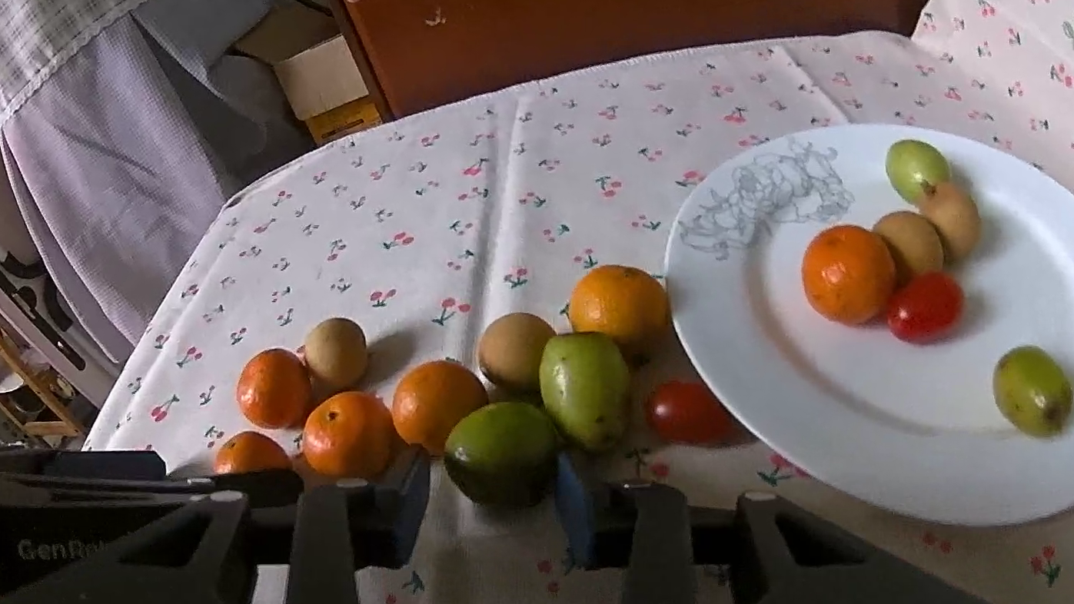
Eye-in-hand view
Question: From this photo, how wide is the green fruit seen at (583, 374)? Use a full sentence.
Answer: The green fruit seen at (583, 374) has a width of 2.7 centimetres.

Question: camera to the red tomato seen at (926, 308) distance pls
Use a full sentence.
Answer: Judging by eye, the red tomato seen at (926, 308) is 14.1 centimetres from the camera.

